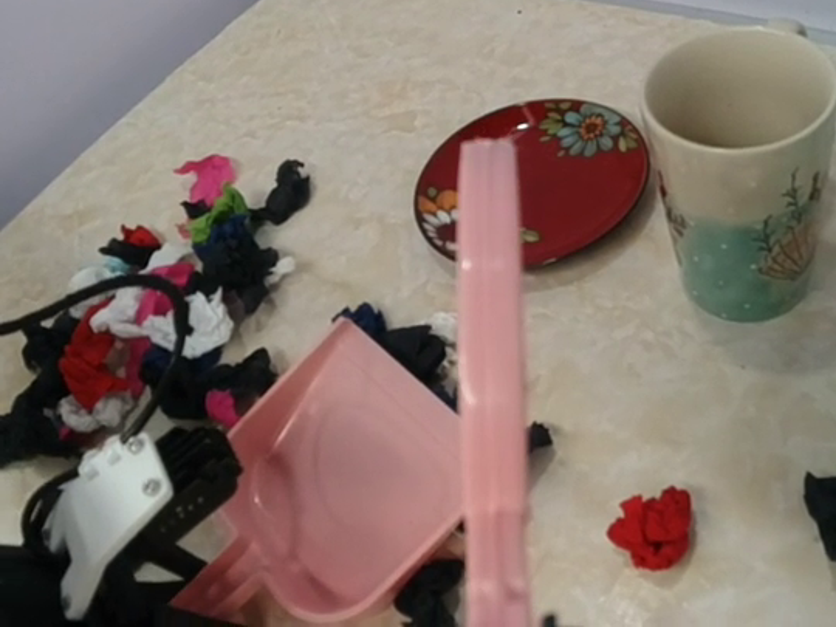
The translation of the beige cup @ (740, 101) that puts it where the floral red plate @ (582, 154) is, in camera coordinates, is 0.066 m left, 0.010 m down and 0.143 m forward.
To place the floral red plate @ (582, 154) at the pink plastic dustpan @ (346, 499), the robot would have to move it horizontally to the left in the image.
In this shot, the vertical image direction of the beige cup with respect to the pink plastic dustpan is up.
